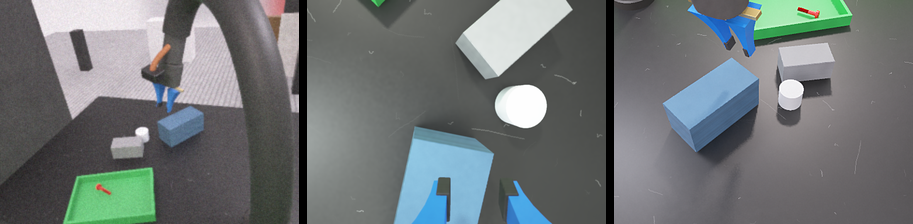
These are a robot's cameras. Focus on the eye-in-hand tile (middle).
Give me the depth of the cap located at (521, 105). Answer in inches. 8.2 in.
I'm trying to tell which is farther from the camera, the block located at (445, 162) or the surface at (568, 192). The surface at (568, 192).
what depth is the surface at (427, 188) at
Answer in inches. 6.7 in.
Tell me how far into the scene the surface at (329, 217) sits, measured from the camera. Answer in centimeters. 22.0 cm.
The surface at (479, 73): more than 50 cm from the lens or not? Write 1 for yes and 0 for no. 0
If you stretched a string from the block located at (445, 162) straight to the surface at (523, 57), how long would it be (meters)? 0.134 m.
